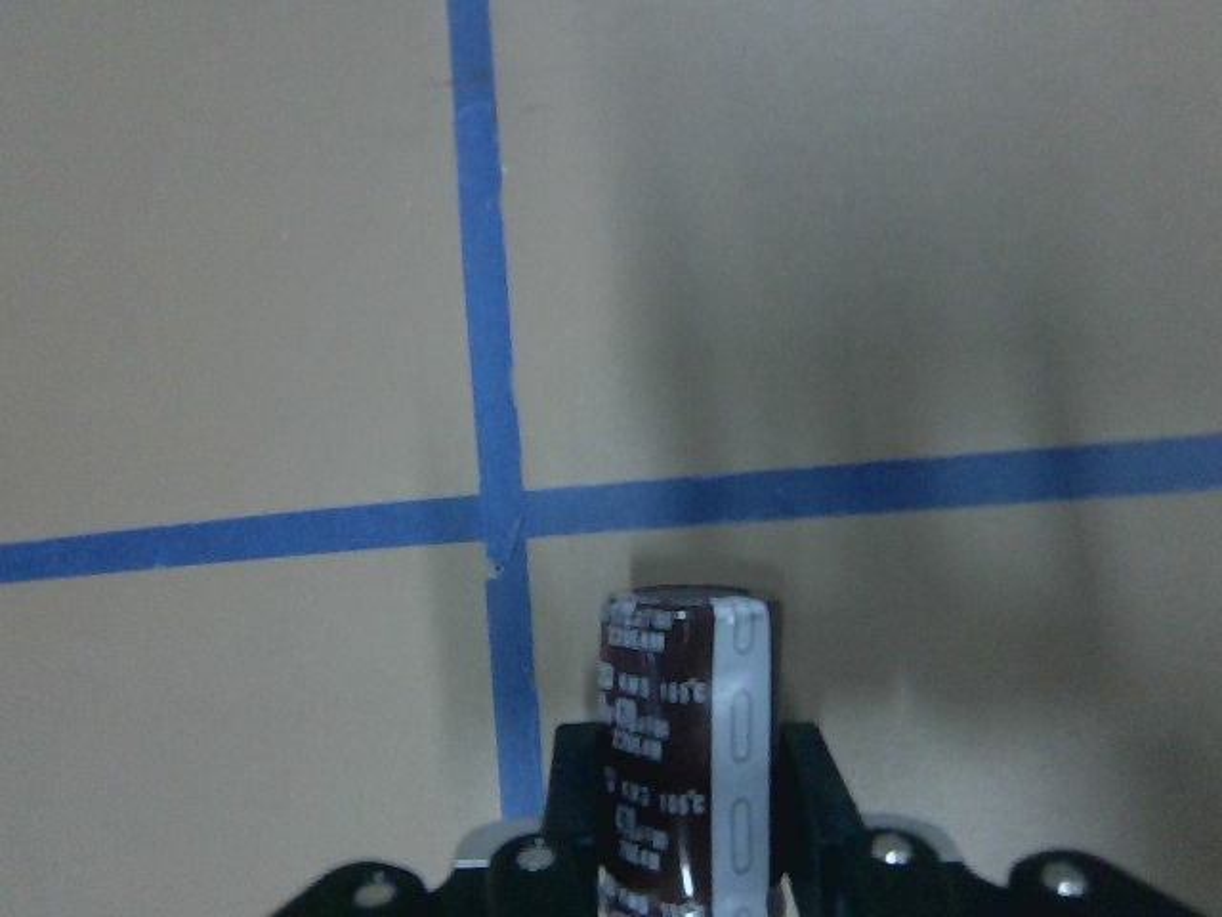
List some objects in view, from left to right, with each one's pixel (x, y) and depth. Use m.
blue tape: [451, 520]; 0.188 m
blue tape: [478, 155]; 0.190 m
blue tape: [1177, 465]; 0.157 m

